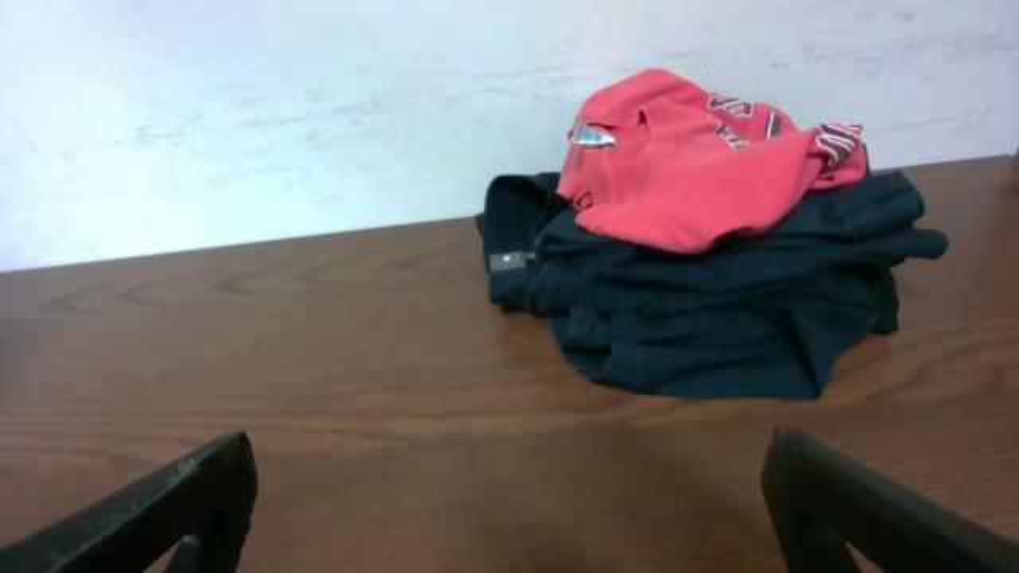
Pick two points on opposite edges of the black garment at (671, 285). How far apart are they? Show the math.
True size ~ 28.4 cm
Endpoints: (491, 286), (894, 284)
Size in pixels = sqrt((894 - 491)**2 + (286 - 284)**2) = 403 px
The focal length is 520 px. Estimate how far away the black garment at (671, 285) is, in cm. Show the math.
Depth = focal length * true size / size in pixels = 520 * 28.4 / 403 = 36.6 cm
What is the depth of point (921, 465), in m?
0.266
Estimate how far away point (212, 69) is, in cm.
54.2
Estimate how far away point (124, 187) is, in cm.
61.1
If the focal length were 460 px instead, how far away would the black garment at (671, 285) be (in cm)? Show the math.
Depth = focal length * true size / size in pixels = 460 * 28.4 / 403 = 32.4 cm
